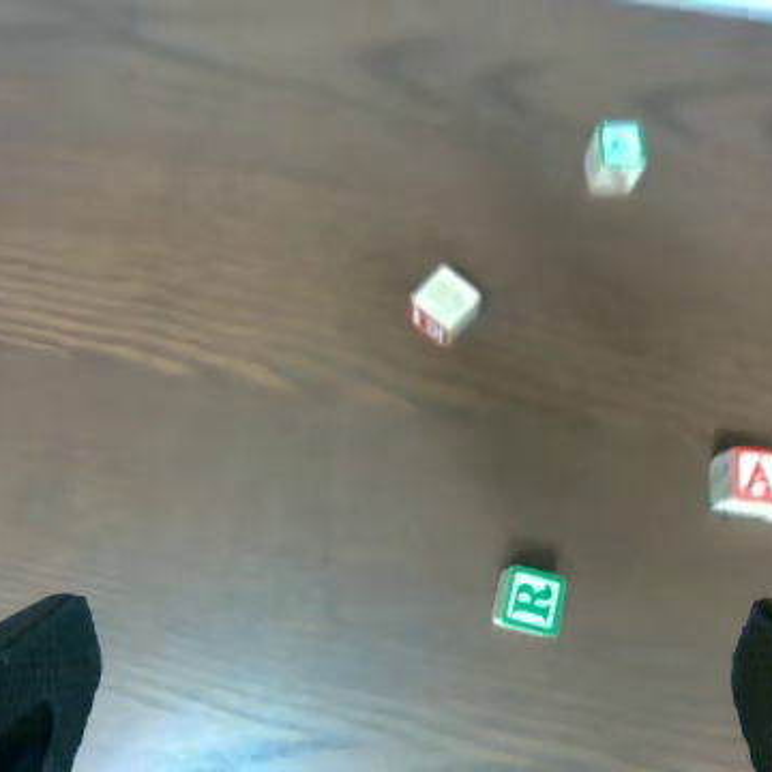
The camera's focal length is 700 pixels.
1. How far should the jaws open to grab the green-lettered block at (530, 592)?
33 millimetres
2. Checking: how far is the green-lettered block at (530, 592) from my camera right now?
354 millimetres
